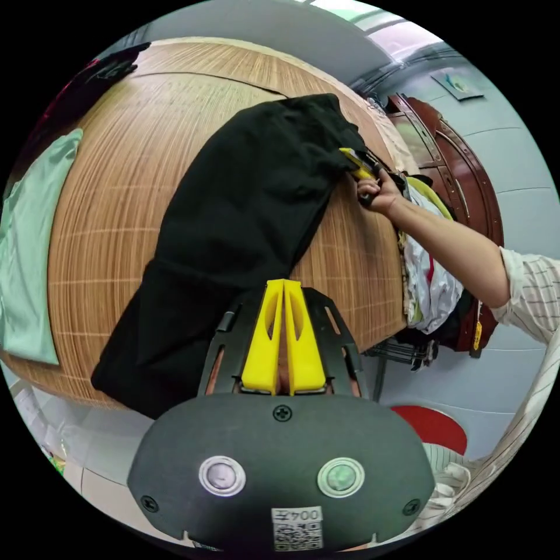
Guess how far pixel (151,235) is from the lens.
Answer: 21.9 cm.
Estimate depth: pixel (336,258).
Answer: 41.9 cm.
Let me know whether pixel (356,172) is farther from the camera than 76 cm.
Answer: Nope.
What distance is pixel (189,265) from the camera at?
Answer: 22.8 cm.
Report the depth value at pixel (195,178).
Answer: 22.2 cm.
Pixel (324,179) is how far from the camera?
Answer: 36.8 cm.
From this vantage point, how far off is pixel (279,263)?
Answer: 30.2 cm.
